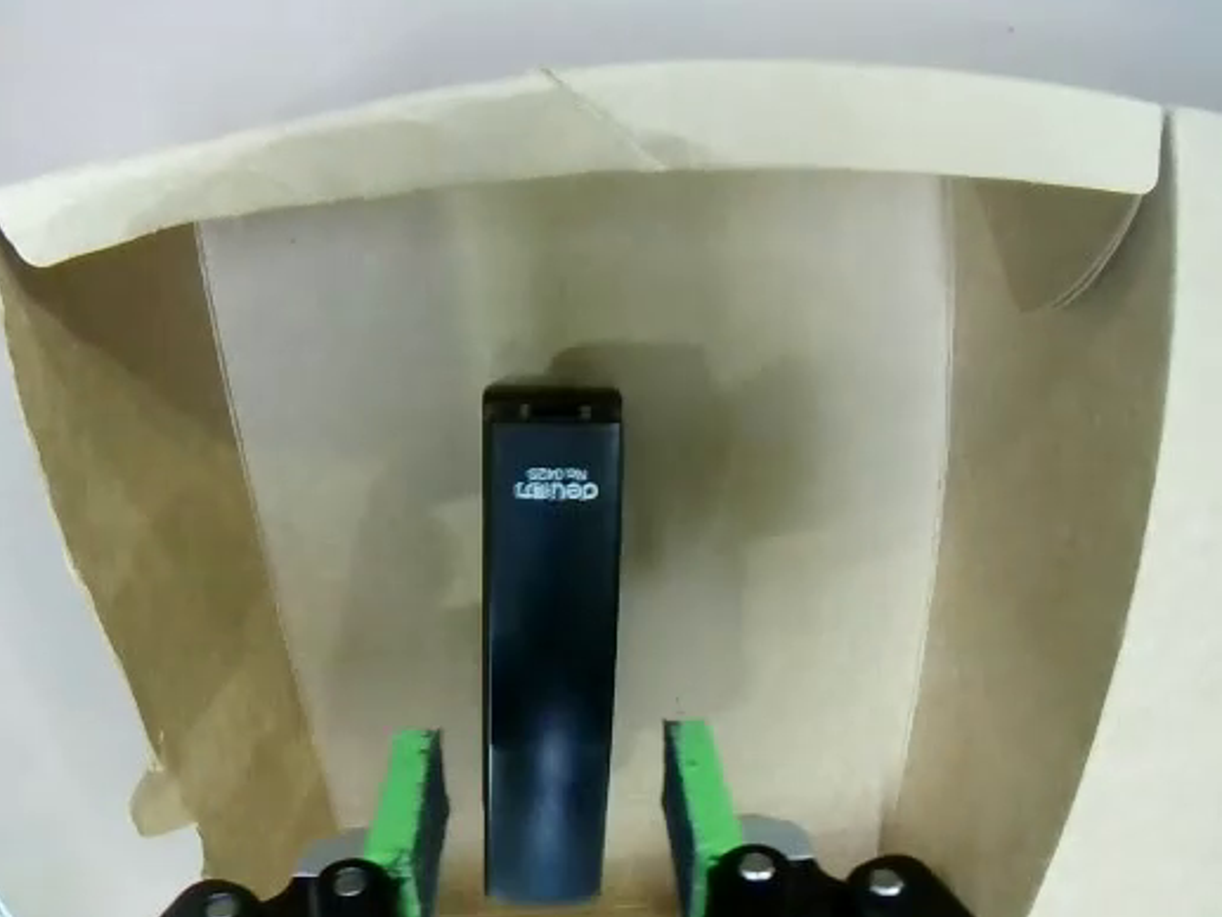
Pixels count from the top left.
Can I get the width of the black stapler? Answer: ~2.8cm
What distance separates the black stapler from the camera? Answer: ~17.7cm
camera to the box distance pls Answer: ~16.4cm
